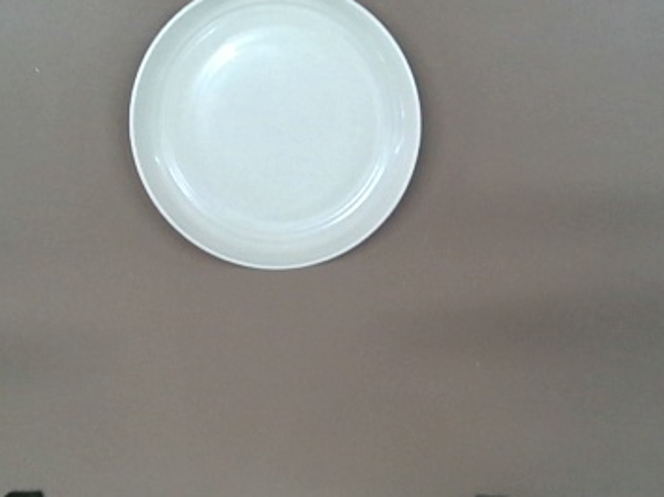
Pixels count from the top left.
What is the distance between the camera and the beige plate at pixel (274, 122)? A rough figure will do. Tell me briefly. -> Close to 514 mm.
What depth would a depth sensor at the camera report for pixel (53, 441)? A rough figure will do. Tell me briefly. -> 577 mm.
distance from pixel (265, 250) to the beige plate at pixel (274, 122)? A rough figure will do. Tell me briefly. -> Just about 92 mm.
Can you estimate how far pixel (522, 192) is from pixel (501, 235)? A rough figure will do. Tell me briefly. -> The distance is about 35 mm.
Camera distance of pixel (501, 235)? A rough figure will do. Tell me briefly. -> About 544 mm.
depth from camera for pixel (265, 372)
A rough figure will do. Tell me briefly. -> The camera is 566 mm from pixel (265, 372).
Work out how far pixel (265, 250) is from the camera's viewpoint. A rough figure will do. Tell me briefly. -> It's roughly 528 mm from the lens.
